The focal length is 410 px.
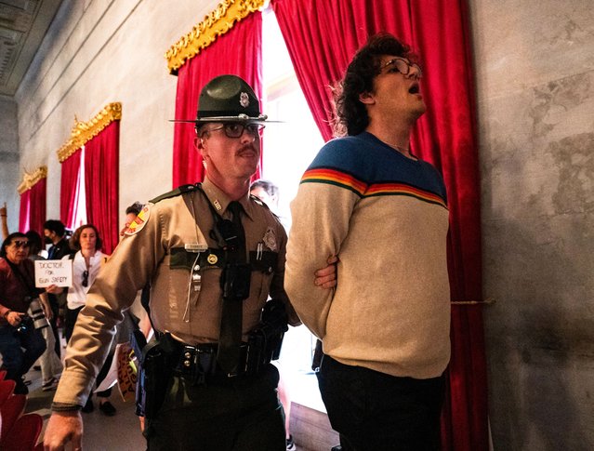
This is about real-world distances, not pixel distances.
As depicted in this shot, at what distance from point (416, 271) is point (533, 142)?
3.34ft

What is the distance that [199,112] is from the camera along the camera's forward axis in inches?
57.8

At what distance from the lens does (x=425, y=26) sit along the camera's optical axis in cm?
202

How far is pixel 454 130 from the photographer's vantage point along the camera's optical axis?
1860 millimetres

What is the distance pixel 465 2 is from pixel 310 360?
9.19 ft

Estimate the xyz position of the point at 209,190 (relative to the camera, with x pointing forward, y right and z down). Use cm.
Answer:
(148, -32, -13)

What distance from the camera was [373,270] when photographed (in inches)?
42.9

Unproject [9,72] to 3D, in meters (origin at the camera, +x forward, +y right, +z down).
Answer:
(12.39, -8.76, -4.65)

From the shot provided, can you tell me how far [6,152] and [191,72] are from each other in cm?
1265

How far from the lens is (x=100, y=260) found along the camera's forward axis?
411cm

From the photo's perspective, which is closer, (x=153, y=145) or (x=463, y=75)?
(x=463, y=75)

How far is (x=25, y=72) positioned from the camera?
1260cm

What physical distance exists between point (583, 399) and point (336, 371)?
109 centimetres

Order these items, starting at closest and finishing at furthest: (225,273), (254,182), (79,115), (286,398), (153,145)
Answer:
(225,273)
(286,398)
(254,182)
(153,145)
(79,115)

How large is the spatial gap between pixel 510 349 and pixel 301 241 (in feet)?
3.95

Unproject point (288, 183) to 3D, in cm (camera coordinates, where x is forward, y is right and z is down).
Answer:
(408, -8, -42)

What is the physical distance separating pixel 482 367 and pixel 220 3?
363 centimetres

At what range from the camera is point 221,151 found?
1428 mm

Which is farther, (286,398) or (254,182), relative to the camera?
(254,182)

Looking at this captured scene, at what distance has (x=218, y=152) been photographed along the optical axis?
1.43 metres

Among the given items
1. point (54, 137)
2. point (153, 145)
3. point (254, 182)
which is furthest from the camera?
point (54, 137)

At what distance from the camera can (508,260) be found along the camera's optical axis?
5.74 feet

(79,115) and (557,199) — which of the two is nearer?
(557,199)
